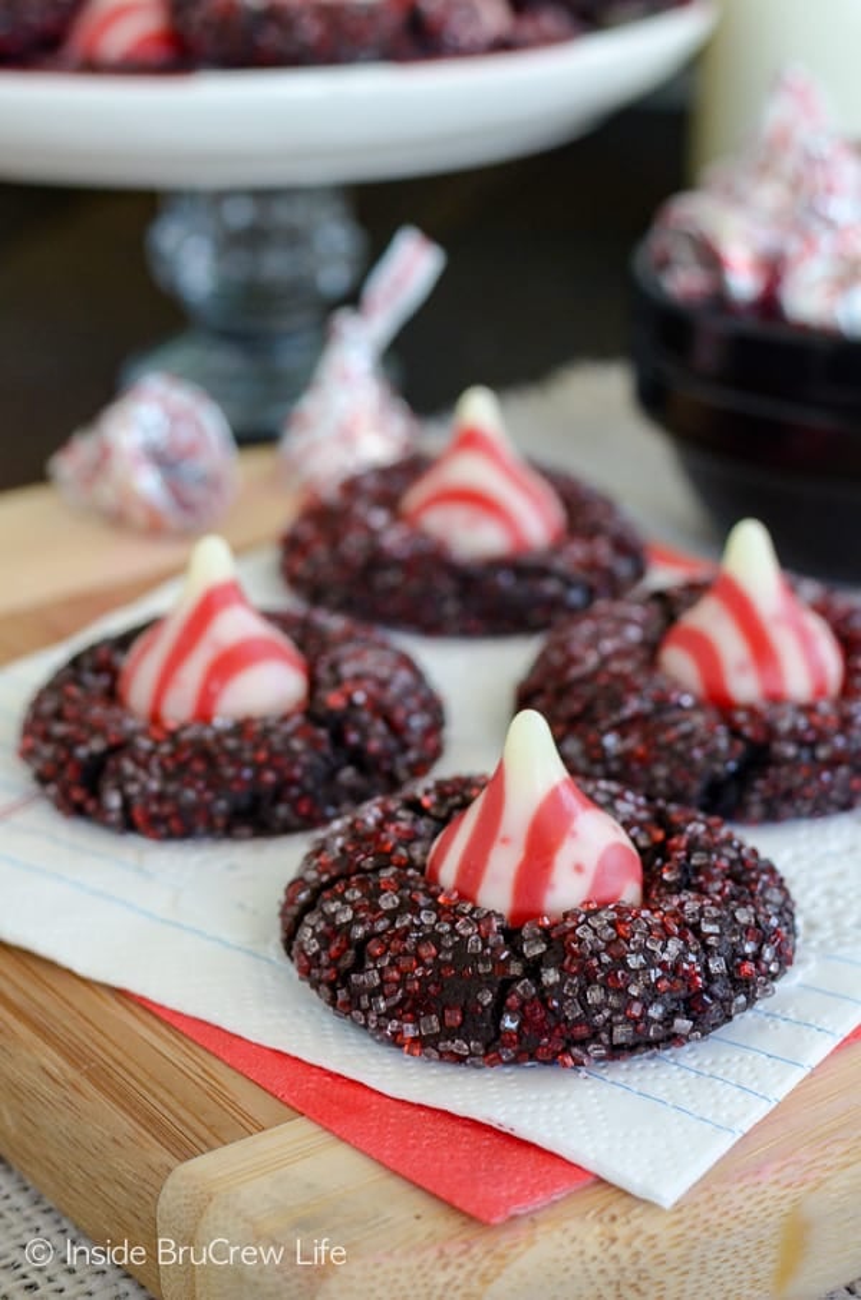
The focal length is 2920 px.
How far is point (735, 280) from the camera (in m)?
0.416
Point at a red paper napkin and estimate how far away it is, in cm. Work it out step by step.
Position in the image: (403, 1131)
Opposite edges: (141, 1002), (554, 1200)
Span in pixels = √((554 − 141)² + (1200 − 1002)²) = 458 px
Physical span ≈ 4.5 cm
Distance = focal length × physical span ÷ span in pixels = 2920 × 4.5 ÷ 458 = 28.7 cm
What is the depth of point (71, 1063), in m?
0.301
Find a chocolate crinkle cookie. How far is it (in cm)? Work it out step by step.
Position in the image: (540, 962)
Opposite edges: (286, 931), (794, 944)
Span in pixels = √((794 − 286)² + (944 − 931)²) = 508 px
Physical span ≈ 5.2 cm
Distance = focal length × physical span ÷ span in pixels = 2920 × 5.2 ÷ 508 = 29.9 cm
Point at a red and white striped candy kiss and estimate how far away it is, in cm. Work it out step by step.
Position in the image: (535, 838)
Opposite edges: (478, 798), (639, 901)
Span in pixels = √((639 − 478)² + (901 − 798)²) = 191 px
Physical span ≈ 2.0 cm
Distance = focal length × physical span ÷ span in pixels = 2920 × 2.0 ÷ 191 = 30.6 cm
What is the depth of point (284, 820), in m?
0.341
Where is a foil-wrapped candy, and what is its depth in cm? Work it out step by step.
Position in the image: (359, 379)
Opposite edges: (310, 497), (419, 233)
Span in pixels = √((419 − 310)² + (497 − 233)²) = 286 px
Physical span ≈ 4.6 cm
Distance = focal length × physical span ÷ span in pixels = 2920 × 4.6 ÷ 286 = 47.0 cm
